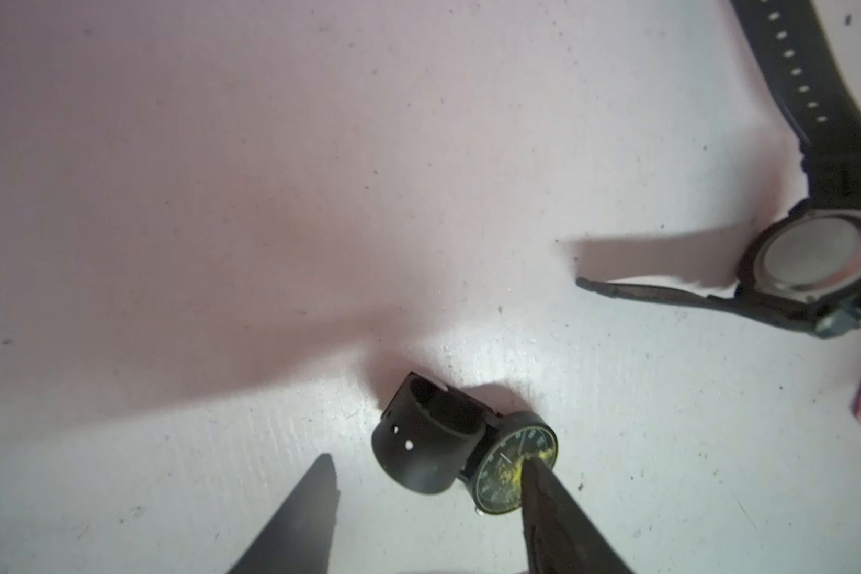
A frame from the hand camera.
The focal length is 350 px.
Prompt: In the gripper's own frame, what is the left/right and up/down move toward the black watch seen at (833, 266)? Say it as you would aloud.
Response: right: six inches, up: one inch

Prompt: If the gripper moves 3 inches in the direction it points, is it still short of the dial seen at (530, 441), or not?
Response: no

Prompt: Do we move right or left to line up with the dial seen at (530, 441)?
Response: right

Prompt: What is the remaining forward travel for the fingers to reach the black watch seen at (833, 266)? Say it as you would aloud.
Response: two inches

